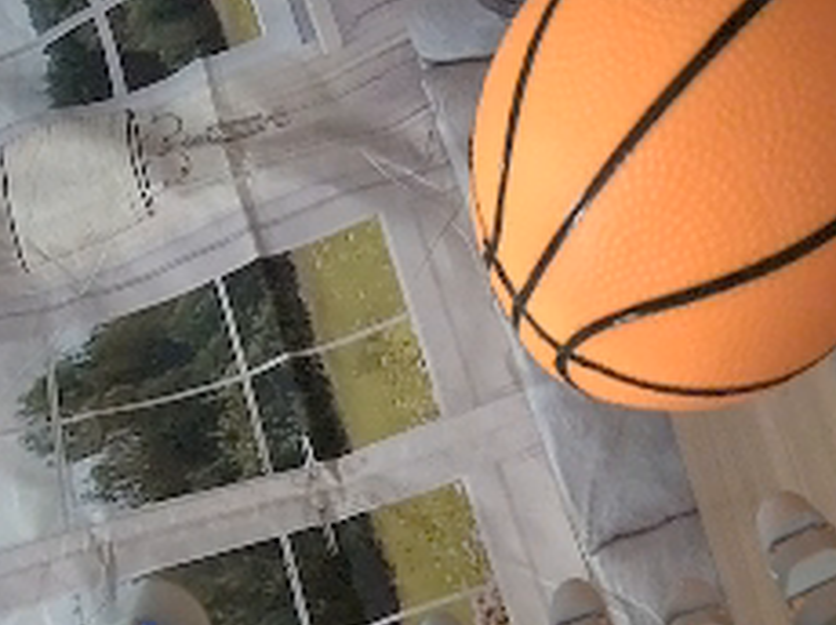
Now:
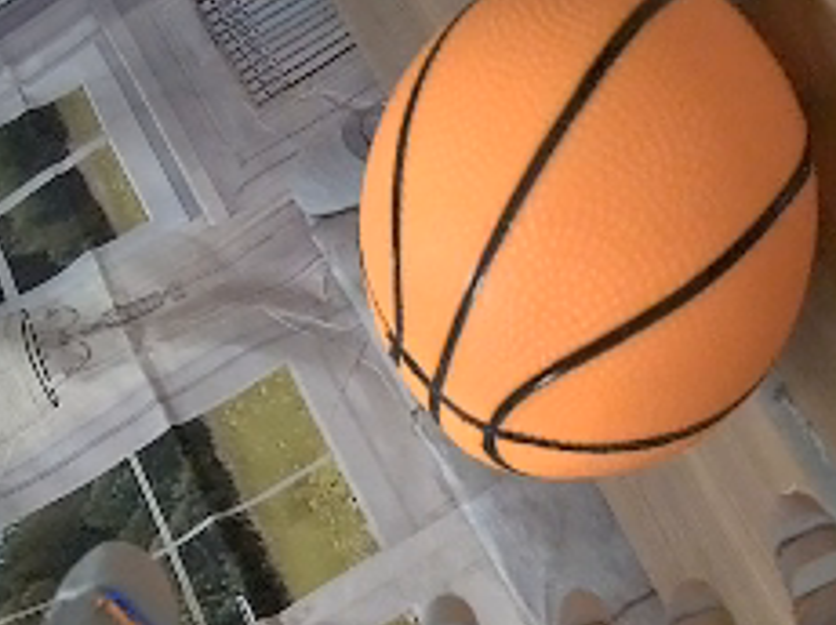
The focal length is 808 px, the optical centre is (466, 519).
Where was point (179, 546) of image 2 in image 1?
[253, 377]
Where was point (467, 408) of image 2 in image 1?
[545, 327]
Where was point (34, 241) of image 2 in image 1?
[146, 38]
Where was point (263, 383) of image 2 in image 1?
[352, 230]
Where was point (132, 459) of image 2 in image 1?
[218, 283]
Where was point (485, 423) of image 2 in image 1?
[560, 344]
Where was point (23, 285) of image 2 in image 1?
[132, 83]
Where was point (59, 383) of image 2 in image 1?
[158, 193]
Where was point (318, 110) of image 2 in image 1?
out of view
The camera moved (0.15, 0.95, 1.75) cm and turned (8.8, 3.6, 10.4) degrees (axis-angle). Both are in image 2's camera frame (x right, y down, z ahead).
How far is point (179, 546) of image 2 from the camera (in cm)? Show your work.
Same point in image 1: (253, 377)
Lens distortion: small, but non-square pixels can throw off triangulation
Estimated depth ≈ 54.9 cm
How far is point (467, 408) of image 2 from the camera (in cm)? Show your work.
Same point in image 1: (545, 327)
Lens distortion: small, but non-square pixels can throw off triangulation
Estimated depth ≈ 19.0 cm
